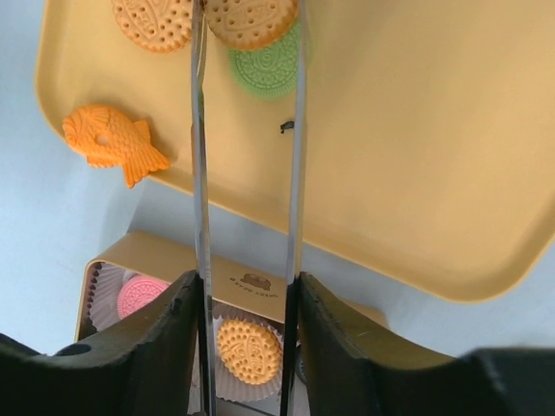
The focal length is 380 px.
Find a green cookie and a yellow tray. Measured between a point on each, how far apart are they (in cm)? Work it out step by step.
Green cookie: at (266, 69), depth ≈ 20.1 cm
Yellow tray: at (420, 144), depth ≈ 20.9 cm
Difference in the image plane ≈ 9.4 cm
Depth difference = 20.9 - 20.1 = 0.8 cm
Total distance = sqrt(difference in the image plane^2 + depth difference^2) = sqrt(9.4^2 + 0.8^2) = 9.4 cm
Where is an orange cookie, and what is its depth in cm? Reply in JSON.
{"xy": [250, 19], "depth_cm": 18.5}
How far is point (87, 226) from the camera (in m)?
0.261
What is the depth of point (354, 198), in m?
0.224
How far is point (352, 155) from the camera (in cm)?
21.7
